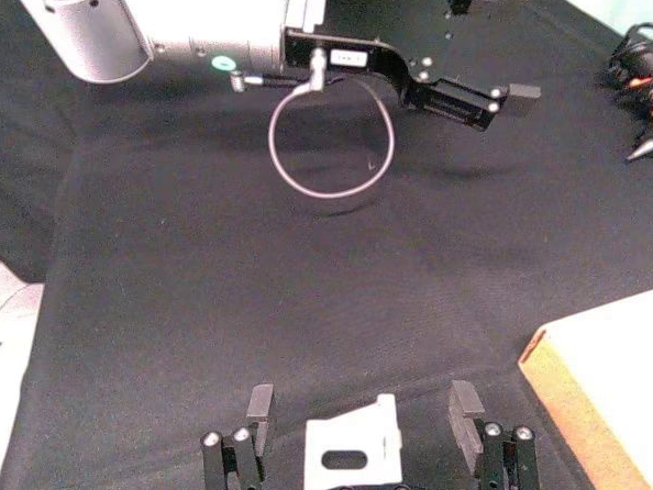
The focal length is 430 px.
The picture puts pixel [59, 99] at a depth of 72.4cm.
Looking at pixel [115, 457] and pixel [163, 255], the one further back is pixel [163, 255].
Between pixel [272, 182] and pixel [115, 457], the distance is 20.8cm.
